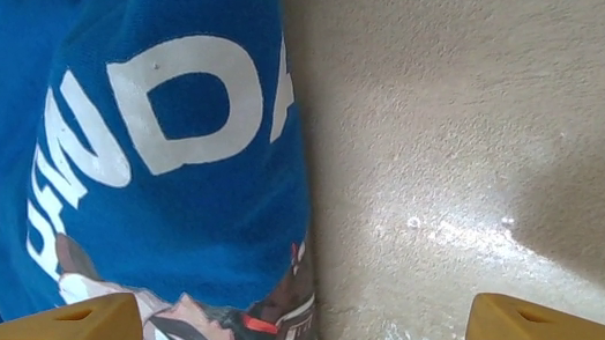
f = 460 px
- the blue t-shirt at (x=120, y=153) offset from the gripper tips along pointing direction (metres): 0.012
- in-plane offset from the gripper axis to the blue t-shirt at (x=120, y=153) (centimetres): left: 3.7, up: 3.1
